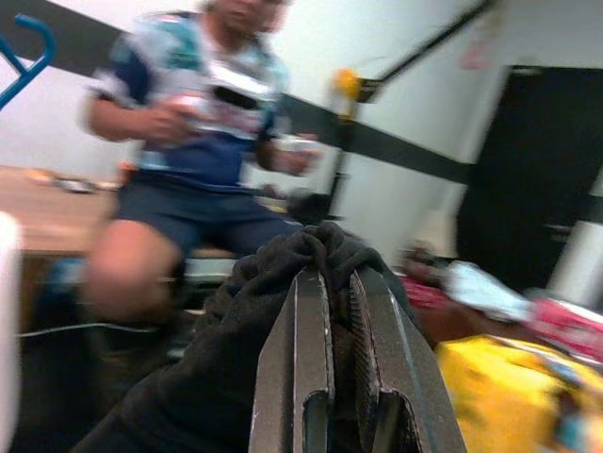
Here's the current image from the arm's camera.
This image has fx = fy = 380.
Operator: Which of pixel column 244, row 311 or pixel column 269, row 123 is the shorter distance from the camera?
Robot: Pixel column 244, row 311 is nearer the lens.
Operator: how far away is pixel column 172, row 69 from pixel column 269, row 123
Robot: It comes to 29.1 cm.
Operator: How distant is pixel column 350, row 249 from pixel column 80, row 214?
Robot: Looks like 110.8 cm.
Operator: For pixel column 350, row 249 and pixel column 172, row 69, whose distance to the camera is larger?
Robot: That would be pixel column 172, row 69.
Operator: Depth to pixel column 80, row 214, please.
Robot: Pixel column 80, row 214 sits about 102.3 cm away.
Operator: Compared with pixel column 231, row 323, is pixel column 218, row 222 farther from the camera? True or false?
Robot: True.
